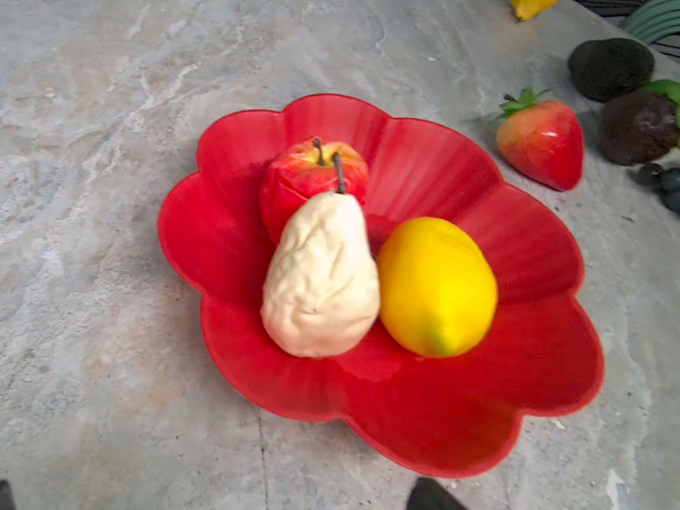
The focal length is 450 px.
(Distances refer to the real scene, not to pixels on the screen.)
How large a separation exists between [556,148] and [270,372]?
1.020ft

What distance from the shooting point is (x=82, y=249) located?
10.65 inches

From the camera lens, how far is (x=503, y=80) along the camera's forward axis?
0.555 meters

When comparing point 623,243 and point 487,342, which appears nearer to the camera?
point 487,342

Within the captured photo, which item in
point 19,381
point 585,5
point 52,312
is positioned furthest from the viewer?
point 585,5

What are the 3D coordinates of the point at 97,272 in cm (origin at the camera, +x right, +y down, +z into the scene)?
(-15.7, 1.2, 26.5)

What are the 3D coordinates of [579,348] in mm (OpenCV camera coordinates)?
(119, 46, 286)

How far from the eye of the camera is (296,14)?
0.538 meters

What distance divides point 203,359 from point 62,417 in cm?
8.2

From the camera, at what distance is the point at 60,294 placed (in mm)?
248

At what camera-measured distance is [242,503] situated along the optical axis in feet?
0.734

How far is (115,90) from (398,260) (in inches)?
11.40

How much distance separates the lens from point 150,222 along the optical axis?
30.2 cm

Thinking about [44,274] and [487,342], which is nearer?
[44,274]

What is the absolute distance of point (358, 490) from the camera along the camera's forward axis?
0.249 m

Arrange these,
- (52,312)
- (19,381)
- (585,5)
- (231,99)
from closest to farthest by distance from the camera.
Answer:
(19,381), (52,312), (231,99), (585,5)

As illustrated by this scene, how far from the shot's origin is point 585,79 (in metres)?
0.562

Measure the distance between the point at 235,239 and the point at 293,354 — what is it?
84 mm

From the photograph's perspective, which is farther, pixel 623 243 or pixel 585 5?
pixel 585 5

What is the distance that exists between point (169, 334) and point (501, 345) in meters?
0.194

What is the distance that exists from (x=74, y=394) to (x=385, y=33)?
0.502 m

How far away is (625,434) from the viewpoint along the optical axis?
0.325 metres

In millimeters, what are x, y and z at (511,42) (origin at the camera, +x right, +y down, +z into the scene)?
(194, -241, 619)
